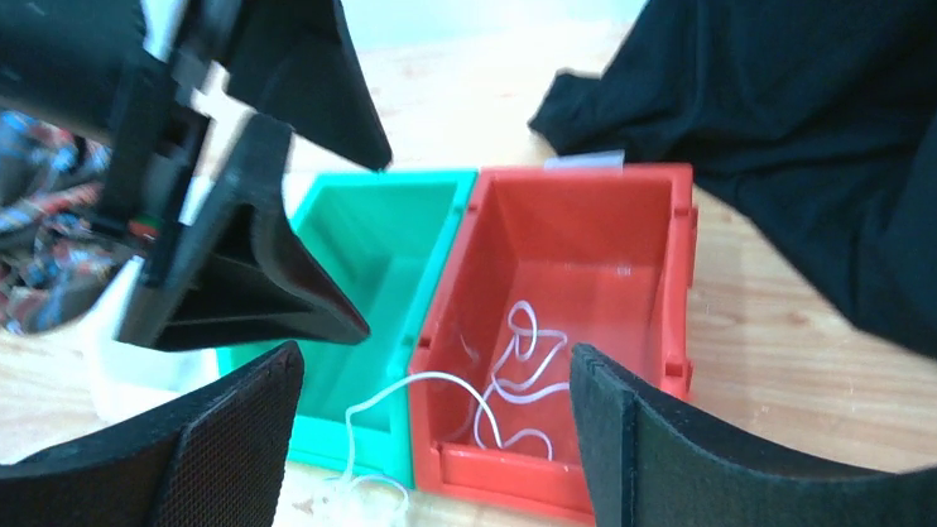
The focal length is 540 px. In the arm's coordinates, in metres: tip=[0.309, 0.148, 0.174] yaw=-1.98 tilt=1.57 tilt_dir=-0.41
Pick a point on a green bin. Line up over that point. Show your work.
Green bin: at (375, 220)
Where the gripper would land: (526, 510)
Error right in the image ≈ -0.088 m
Error up in the image ≈ 0.201 m
Image right, in the arm's axes = (cos(yaw), sin(yaw)) = (cos(-1.98), sin(-1.98)) = (-0.398, -0.917)
Image up, in the arm's axes = (-sin(yaw), cos(yaw)) = (0.917, -0.398)
Move = error right × image right + error up × image up = -0.088 × (-0.398, -0.917) + 0.201 × (0.917, -0.398) = (0.219, 0.001) m
New position = tip + move = (0.309, 0.148) + (0.219, 0.001) = (0.528, 0.149) m
Length of the move = √(0.219² + 0.001²) = 0.219 m
Lined up already (within 0.02 m)? 0.219 ≥ 0.02, so no
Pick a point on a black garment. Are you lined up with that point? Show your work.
Black garment: at (815, 90)
Where the gripper would land: (526, 510)
Error right in the image ≈ 0.190 m
Error up in the image ≈ 0.200 m
Image right, in the arm's axes = (cos(yaw), sin(yaw)) = (cos(-1.98), sin(-1.98)) = (-0.398, -0.917)
Image up, in the arm's axes = (-sin(yaw), cos(yaw)) = (0.917, -0.398)
Move = error right × image right + error up × image up = 0.190 × (-0.398, -0.917) + 0.200 × (0.917, -0.398) = (0.108, -0.254) m
New position = tip + move = (0.309, 0.148) + (0.108, -0.254) = (0.417, -0.106) m
Length of the move = √(0.108² + (-0.254)²) = 0.276 m
Lined up (within 0.02 m)? 0.276 ≥ 0.02, so no
